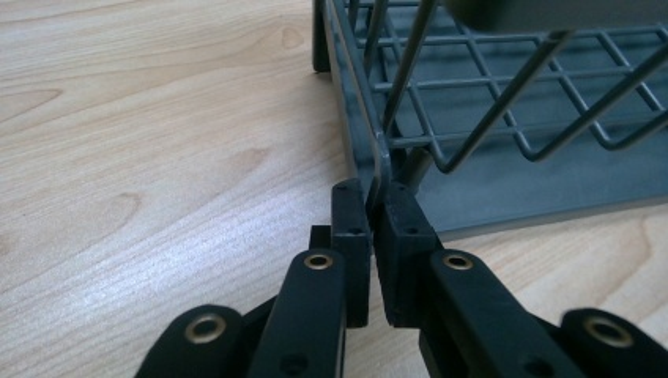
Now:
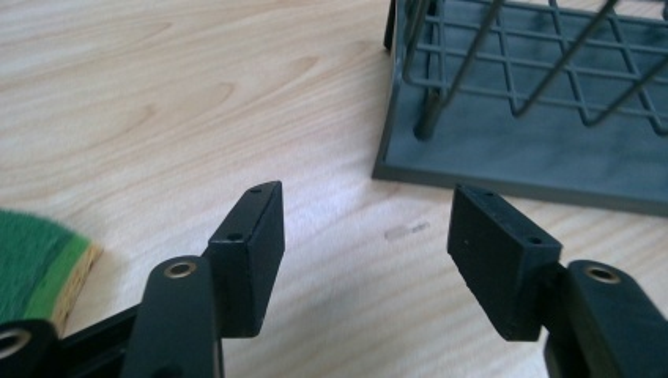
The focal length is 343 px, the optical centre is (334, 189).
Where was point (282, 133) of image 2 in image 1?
[205, 284]
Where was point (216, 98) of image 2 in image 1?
[112, 221]
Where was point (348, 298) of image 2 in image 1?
out of view
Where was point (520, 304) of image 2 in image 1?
on the gripper
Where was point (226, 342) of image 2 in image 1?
out of view
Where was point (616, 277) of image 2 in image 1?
on the gripper
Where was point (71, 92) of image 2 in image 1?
out of view
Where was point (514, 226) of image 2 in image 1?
on the gripper
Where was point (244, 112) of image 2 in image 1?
[152, 246]
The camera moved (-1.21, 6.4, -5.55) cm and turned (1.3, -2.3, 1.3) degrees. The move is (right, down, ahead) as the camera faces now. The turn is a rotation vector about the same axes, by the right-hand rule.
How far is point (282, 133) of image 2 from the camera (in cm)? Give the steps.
In image 1: (205, 284)
Lens distortion: small
With the camera's turn undone = (205, 284) rotated by (-1.3, 2.3, -1.3) degrees = (222, 294)
Parallax in y = 294 - 133 = 161 px
Pixels from centre = 294 - 189 = 105 px
Depth = (focal length × move down - pixels from centre × move ahead) / parallax = (343 × 6.4 - 105 × (-5.55)) / 161 = (2195.2 - (-582.75)) / 161 = 2777.95 / 161 = 17.3 cm
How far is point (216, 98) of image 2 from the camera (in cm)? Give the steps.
In image 1: (112, 221)
Lens distortion: small
With the camera's turn undone = (112, 221) rotated by (-1.3, 2.3, -1.3) degrees = (131, 233)
Parallax in y = 233 - 98 = 135 px
Pixels from centre = 233 - 189 = 44 px
Depth = (focal length × move down - pixels from centre × move ahead) / parallax = (343 × 6.4 - 44 × (-5.55)) / 135 = (2195.2 - (-244.2)) / 135 = 2439.4 / 135 = 18.1 cm
